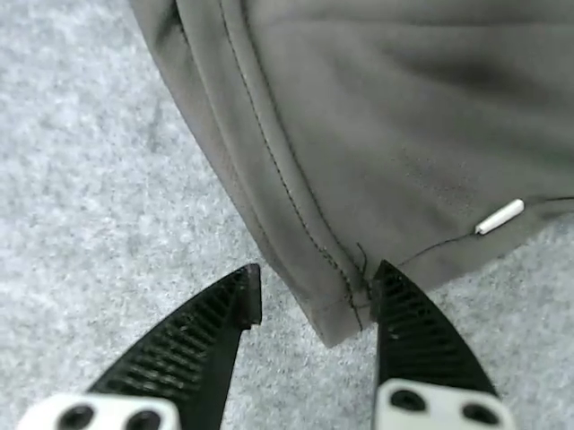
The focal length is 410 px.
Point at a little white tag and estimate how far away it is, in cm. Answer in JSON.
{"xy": [500, 218], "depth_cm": 14.5}
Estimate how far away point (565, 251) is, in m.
0.15
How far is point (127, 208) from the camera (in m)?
0.14
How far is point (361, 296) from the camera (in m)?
0.15
